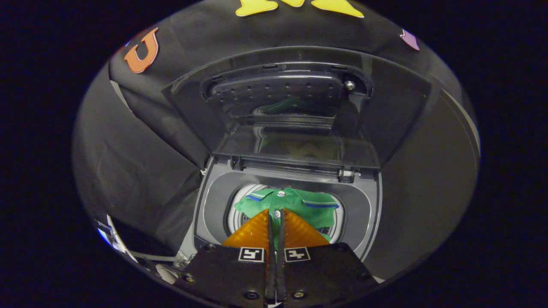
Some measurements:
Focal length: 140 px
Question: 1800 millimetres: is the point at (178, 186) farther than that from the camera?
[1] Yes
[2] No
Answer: 2

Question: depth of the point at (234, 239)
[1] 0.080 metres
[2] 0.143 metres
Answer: 1

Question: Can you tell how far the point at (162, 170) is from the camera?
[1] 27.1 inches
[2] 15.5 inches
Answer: 1

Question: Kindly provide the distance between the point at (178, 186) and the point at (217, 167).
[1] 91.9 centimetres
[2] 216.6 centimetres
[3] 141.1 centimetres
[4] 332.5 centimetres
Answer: 1

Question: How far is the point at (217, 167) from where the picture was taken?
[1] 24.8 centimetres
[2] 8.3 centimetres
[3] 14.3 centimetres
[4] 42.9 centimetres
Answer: 1

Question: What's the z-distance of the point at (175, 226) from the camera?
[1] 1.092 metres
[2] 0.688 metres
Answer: 2

